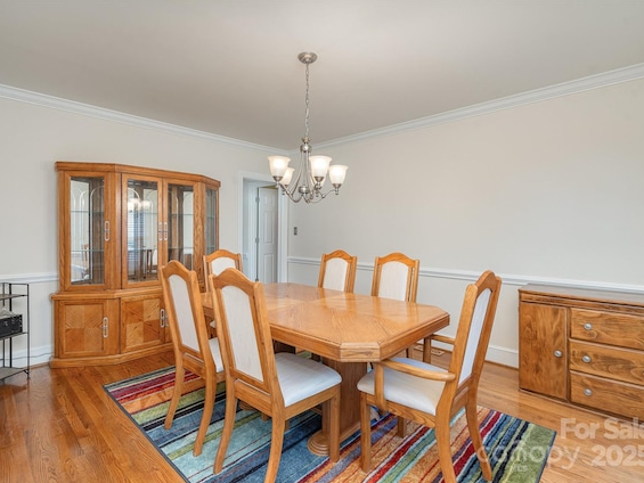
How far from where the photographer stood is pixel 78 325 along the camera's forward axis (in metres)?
2.99

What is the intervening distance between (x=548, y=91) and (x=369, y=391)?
2.81m

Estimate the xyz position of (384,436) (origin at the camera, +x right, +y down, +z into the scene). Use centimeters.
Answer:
(38, 118, 207)

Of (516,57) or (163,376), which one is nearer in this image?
(516,57)

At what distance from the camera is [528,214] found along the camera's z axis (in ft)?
9.97

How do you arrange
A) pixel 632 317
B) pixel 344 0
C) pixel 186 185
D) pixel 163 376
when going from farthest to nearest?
pixel 186 185
pixel 163 376
pixel 632 317
pixel 344 0

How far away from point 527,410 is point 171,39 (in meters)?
3.40

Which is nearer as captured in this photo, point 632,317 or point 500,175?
point 632,317

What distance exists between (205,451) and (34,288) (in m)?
2.36

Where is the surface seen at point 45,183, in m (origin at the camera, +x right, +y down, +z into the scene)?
(-2.50, -0.52, 3.02)

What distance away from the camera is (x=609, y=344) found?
91.3 inches

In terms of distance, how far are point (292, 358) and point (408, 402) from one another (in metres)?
0.73

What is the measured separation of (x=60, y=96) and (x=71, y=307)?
187cm

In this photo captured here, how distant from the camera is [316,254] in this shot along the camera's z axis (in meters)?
4.73

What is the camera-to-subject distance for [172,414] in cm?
207

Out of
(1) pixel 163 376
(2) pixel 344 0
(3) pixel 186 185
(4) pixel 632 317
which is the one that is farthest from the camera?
(3) pixel 186 185

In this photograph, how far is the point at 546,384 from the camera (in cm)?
256

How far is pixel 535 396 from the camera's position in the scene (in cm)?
261

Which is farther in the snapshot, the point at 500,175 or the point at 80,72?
the point at 500,175

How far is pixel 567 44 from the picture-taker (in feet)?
7.24

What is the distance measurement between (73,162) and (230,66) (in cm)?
180

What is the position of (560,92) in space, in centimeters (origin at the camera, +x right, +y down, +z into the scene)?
(193, -121, 283)

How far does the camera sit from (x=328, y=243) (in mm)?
4586
